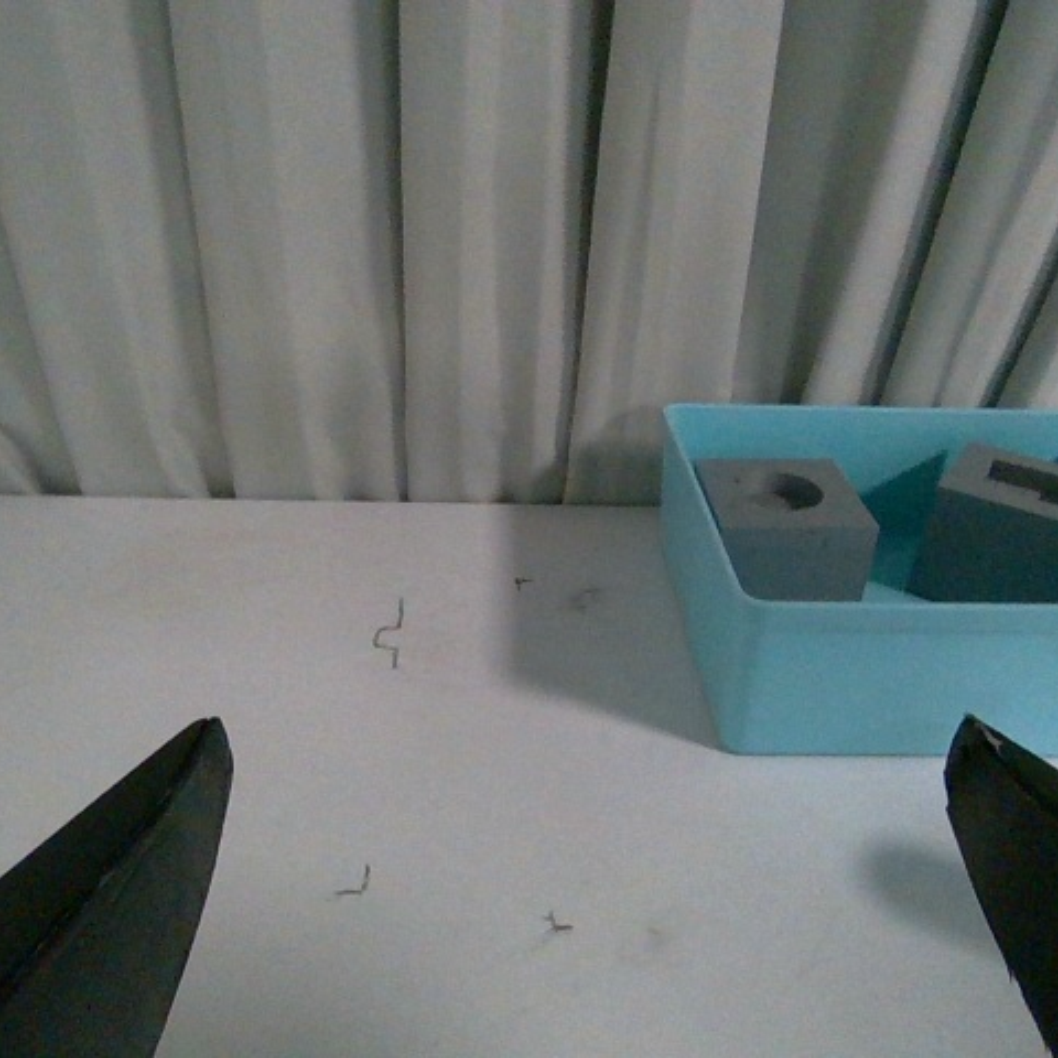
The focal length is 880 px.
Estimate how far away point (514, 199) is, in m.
0.55
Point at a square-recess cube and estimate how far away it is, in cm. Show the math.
Position in the image: (796, 530)
Opposite edges: (719, 530), (876, 530)
Apparent size = 876 - 719 = 157 px
True size ~ 8.7 cm
Distance = focal length * true size / apparent size = 880 * 8.7 / 157 = 48.8 cm
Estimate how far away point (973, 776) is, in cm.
9.5
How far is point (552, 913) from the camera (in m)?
0.38
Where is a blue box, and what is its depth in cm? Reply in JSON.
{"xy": [792, 677], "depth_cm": 42.1}
